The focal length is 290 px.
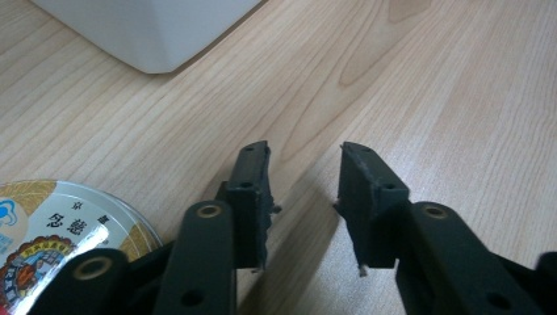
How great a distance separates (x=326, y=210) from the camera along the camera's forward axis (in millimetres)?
110

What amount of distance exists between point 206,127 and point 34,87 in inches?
2.81

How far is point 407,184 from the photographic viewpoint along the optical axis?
0.12m

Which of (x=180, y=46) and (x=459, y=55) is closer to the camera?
(x=180, y=46)

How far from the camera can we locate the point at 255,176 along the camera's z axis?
2.99 inches

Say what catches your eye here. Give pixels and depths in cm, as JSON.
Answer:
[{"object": "round printed tin", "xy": [45, 230], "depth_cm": 7.3}]

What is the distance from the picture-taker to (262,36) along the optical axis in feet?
0.47

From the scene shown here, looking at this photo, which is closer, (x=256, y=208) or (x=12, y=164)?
(x=256, y=208)

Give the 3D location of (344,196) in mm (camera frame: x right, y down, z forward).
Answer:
(22, 13, 94)

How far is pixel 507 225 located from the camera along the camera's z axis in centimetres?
11.8

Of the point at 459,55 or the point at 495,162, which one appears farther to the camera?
the point at 459,55

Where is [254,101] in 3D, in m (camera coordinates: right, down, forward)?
(-0.011, -0.025, 0.126)

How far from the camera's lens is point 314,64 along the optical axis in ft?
0.46

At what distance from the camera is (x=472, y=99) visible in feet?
0.47

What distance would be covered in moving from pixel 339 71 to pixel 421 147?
0.171 feet

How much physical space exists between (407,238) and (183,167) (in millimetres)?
81

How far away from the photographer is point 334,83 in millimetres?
136
